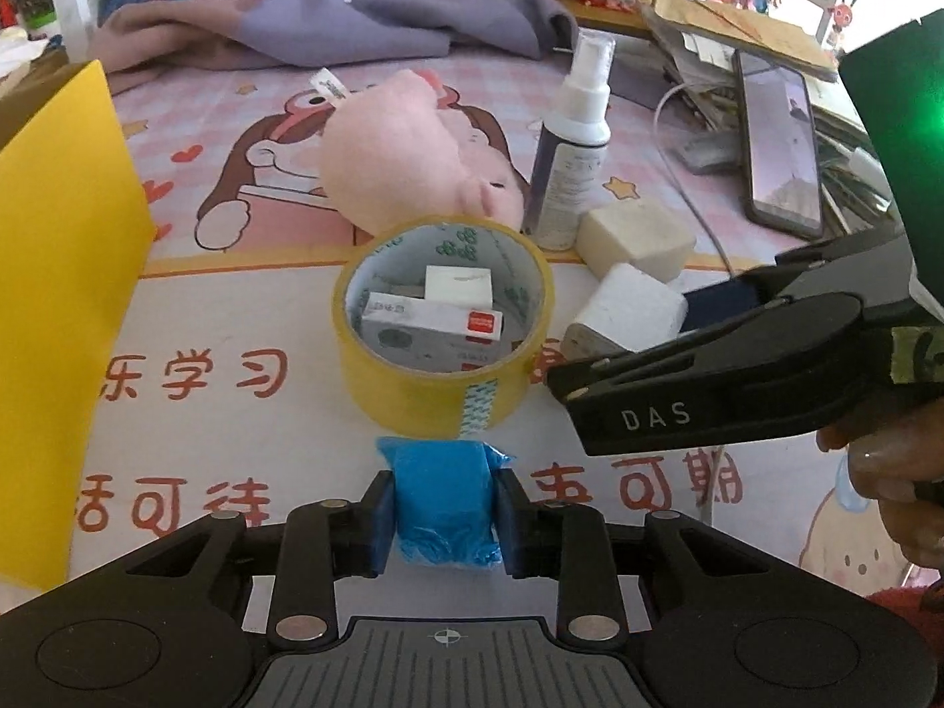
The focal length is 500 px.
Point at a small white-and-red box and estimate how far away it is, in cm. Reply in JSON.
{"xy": [432, 328], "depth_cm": 18.7}
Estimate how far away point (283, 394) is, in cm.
20.1
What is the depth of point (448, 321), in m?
0.19
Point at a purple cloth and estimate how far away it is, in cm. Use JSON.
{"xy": [328, 21], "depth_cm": 35.8}
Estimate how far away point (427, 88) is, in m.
0.22
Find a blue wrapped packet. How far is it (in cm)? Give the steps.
Position in the image: (442, 502)
Edge pixels: (437, 565), (444, 441)
Span in the image = √((444 - 437)² + (565 - 441)²) = 124 px
Real span ≈ 3.6 cm
Depth = focal length · real span / span in the image = 500 · 3.6 / 124 = 14.5 cm
